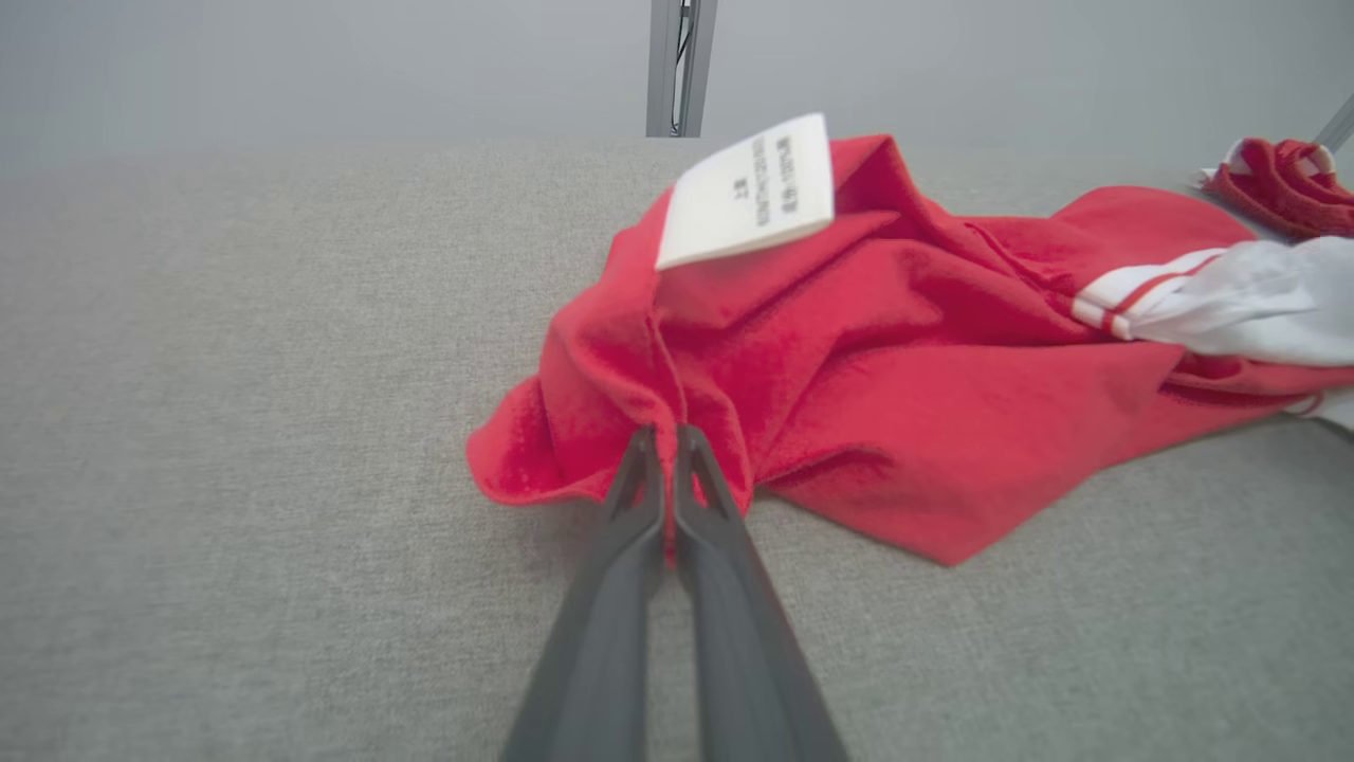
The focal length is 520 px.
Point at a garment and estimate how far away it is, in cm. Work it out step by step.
Position in the image: (881, 363)
Edge pixels: (892, 543), (939, 205)
Size in pixels = √((939 − 892)² + (543 − 205)²) = 341 px
Actual size ≈ 10.4 cm
Distance from the camera = focal length × actual size / size in pixels = 520 × 10.4 / 341 = 15.9 cm
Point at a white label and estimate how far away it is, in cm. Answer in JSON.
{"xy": [749, 202], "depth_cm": 9.1}
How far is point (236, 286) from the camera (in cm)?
19.7
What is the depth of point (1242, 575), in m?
0.15
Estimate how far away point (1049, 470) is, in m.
0.14
